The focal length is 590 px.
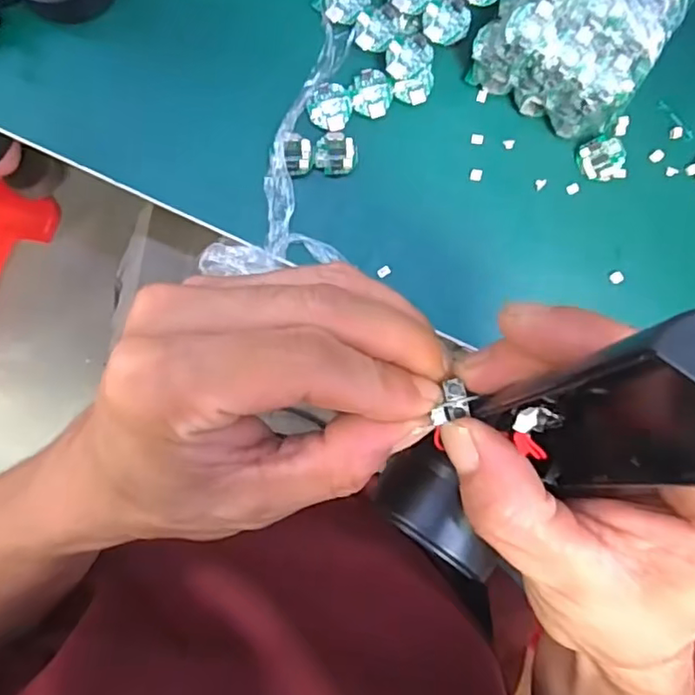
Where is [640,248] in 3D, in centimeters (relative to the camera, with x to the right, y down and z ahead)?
(16.6, -5.7, 33.5)

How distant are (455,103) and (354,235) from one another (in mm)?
93

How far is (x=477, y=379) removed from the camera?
18.0 centimetres

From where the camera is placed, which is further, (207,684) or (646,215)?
(646,215)

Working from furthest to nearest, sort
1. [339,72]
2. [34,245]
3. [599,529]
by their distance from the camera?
1. [34,245]
2. [339,72]
3. [599,529]

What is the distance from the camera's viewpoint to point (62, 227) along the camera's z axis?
992 mm

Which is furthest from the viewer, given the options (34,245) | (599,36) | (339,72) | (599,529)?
(34,245)

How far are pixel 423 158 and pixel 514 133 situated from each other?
54 mm

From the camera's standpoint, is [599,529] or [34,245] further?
[34,245]

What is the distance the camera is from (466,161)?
1.065 ft

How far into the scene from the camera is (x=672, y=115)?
1.083 feet

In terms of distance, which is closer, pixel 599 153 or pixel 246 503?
pixel 246 503

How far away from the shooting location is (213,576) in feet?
1.036

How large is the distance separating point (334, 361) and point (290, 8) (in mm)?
259

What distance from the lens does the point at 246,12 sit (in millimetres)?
325

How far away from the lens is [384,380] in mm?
171

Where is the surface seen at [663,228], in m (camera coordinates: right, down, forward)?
(0.179, -0.069, 0.335)

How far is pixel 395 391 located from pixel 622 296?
22.3cm

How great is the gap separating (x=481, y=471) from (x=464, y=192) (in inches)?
7.76

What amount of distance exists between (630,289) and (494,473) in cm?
21.3

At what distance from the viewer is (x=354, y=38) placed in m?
0.304

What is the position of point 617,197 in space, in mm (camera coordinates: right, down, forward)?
(152, -86, 330)

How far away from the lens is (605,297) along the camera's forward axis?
0.335 meters
